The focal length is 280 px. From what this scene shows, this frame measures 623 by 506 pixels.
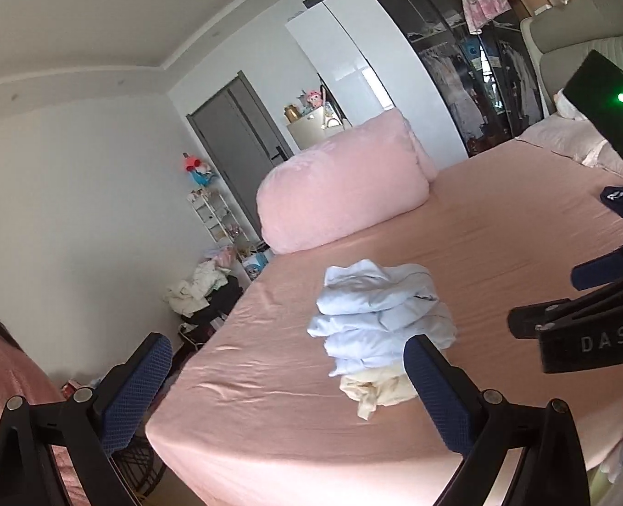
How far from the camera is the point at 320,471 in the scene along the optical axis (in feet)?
0.97

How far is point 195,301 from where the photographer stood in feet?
7.13

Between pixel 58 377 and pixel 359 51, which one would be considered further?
pixel 359 51

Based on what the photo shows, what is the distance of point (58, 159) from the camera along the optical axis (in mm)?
1442

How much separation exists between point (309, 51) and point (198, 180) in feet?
5.35

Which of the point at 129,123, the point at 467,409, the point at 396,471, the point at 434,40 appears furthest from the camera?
the point at 129,123

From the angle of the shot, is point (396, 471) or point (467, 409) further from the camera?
point (396, 471)

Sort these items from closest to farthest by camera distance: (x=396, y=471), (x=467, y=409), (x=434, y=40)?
(x=467, y=409) → (x=396, y=471) → (x=434, y=40)

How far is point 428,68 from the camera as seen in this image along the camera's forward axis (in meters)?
1.71

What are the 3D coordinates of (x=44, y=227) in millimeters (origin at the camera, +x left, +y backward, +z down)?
(1816, -1284, -178)

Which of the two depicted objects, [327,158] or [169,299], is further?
[169,299]

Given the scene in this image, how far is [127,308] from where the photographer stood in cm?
169.7

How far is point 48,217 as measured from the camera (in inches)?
52.06

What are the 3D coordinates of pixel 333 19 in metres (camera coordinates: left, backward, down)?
(-0.239, -1.762, -1.946)

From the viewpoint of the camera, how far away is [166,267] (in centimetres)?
206.7

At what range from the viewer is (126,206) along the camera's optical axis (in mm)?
1891

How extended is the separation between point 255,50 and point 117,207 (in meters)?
2.12

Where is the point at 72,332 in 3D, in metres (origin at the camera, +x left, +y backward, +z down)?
(1.534, -1.294, 0.526)

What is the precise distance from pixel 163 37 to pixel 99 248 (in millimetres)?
2391

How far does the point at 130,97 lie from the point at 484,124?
10.553 feet

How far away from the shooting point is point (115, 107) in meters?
1.97

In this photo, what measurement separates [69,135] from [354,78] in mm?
2432

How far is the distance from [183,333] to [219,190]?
1.50 m
